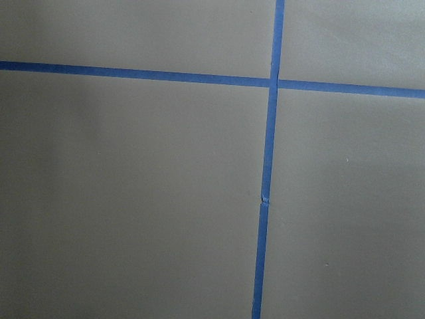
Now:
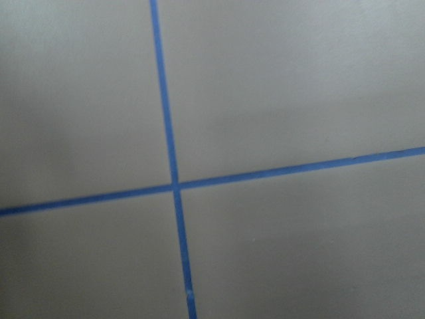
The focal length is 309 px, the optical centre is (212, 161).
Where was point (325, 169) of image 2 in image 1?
out of view
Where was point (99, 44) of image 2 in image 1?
out of view
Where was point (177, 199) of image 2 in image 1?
[272, 97]
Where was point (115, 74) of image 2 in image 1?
out of view
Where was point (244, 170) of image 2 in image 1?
[355, 81]
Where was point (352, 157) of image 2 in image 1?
out of view
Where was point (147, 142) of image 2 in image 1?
[252, 25]
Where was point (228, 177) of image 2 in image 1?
[334, 85]
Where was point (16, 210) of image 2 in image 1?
[93, 71]
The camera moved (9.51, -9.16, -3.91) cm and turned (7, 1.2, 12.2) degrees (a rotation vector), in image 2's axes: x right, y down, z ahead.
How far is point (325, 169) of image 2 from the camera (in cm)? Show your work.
In image 1: out of view, so can't triangulate
Depth by eye ≈ 40.6 cm
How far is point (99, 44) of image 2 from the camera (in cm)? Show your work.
In image 1: out of view, so can't triangulate
Depth by eye ≈ 42.3 cm
